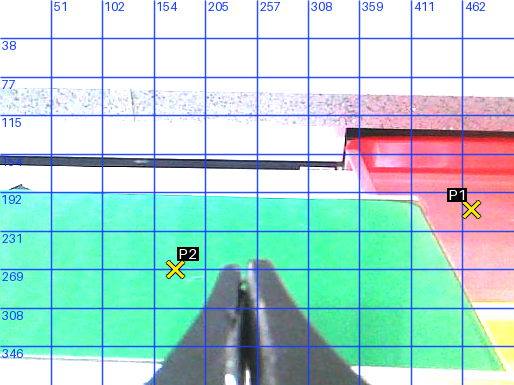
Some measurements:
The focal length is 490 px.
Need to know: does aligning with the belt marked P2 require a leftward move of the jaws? yes
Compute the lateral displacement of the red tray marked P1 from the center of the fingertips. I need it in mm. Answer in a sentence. The off-center distance of the red tray marked P1 from the gripper centerline is 215 mm to the right.
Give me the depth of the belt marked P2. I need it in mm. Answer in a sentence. The distance from the camera to the belt marked P2 comes out to 290 mm.
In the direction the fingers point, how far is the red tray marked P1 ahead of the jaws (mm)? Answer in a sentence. In the gripper's forward direction, the gap from the tips to the red tray marked P1 measures 338 mm.
